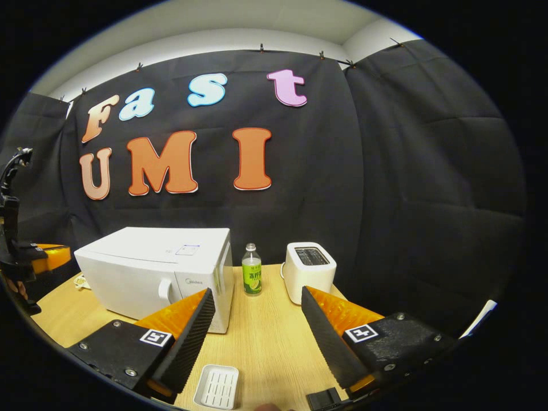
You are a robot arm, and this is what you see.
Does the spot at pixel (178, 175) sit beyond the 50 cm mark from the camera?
yep
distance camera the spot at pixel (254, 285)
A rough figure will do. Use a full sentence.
Seen from the camera, the spot at pixel (254, 285) lies at a depth of 51 cm.
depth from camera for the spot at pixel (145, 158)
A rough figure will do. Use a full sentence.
The distance from the camera to the spot at pixel (145, 158) is 64 cm.
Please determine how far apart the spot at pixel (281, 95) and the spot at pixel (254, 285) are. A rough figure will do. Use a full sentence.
The 3D distance between the spot at pixel (281, 95) and the spot at pixel (254, 285) comes to 89 cm.
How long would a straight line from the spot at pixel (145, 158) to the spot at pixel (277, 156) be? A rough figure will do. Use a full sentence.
The vector from the spot at pixel (145, 158) to the spot at pixel (277, 156) has a length of 59 cm.
